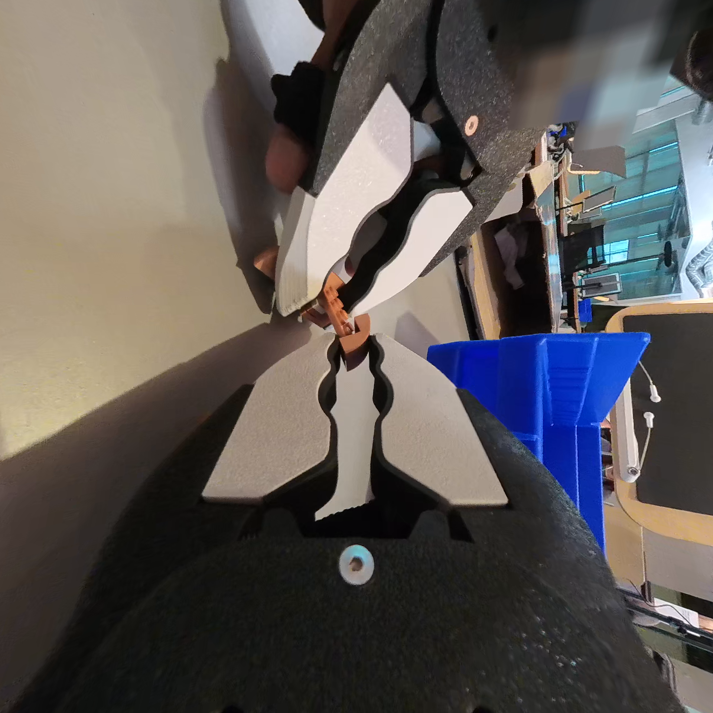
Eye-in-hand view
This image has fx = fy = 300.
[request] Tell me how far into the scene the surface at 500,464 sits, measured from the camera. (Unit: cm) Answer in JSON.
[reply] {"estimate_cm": 7.2}
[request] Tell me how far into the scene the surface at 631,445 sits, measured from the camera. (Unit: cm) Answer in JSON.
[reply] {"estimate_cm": 43.2}
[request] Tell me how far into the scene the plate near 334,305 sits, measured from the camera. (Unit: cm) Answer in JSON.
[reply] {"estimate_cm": 13.7}
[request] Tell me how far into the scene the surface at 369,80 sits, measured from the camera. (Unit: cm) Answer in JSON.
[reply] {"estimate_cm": 9.1}
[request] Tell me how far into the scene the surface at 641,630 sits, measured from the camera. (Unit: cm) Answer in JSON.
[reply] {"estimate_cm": 314.4}
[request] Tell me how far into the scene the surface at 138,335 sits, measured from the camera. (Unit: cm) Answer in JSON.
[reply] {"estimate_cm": 10.8}
